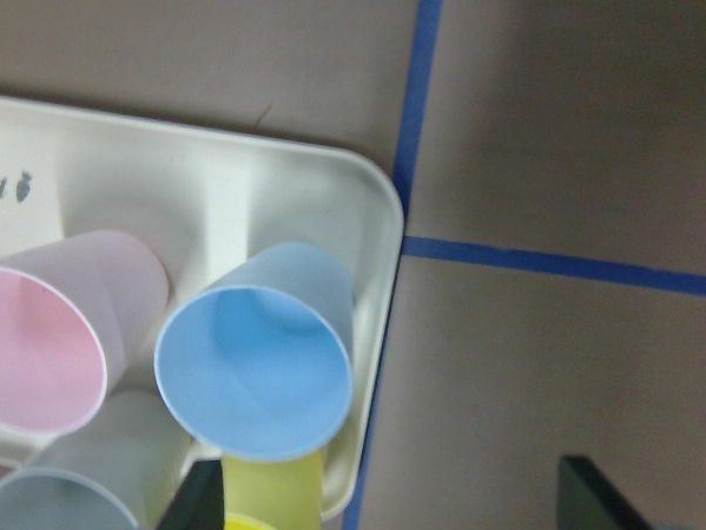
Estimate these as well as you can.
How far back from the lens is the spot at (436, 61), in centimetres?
I'd estimate 23.6cm.

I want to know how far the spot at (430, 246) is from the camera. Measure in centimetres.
Depth: 26.6cm.

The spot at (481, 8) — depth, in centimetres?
Close to 22.7cm.

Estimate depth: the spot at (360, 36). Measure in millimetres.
The depth is 236mm.

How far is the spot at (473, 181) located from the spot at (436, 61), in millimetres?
I get 55mm.

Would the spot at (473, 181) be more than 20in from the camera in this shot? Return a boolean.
False

